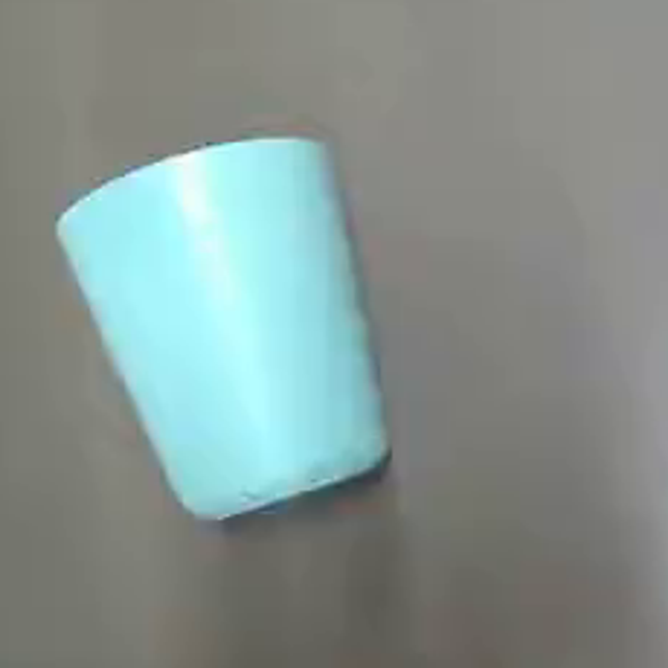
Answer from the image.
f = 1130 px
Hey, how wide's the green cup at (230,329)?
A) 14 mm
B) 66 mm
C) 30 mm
B) 66 mm
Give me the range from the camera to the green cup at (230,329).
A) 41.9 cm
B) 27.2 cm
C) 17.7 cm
B) 27.2 cm
